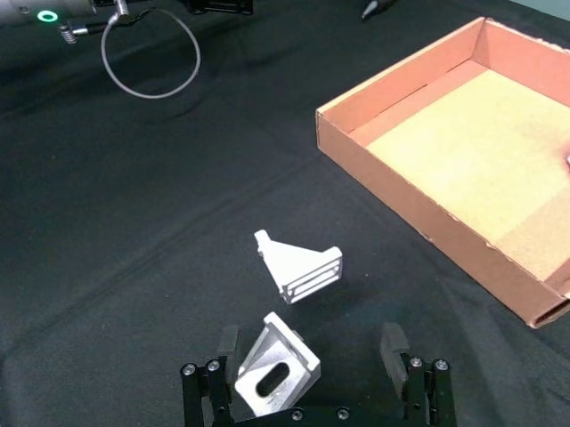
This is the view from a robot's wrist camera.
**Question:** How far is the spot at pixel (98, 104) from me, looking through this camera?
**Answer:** Around 14.4 inches.

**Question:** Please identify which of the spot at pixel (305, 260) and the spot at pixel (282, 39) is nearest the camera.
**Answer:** The spot at pixel (305, 260).

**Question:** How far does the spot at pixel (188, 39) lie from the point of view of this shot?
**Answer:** Around 16.7 inches.

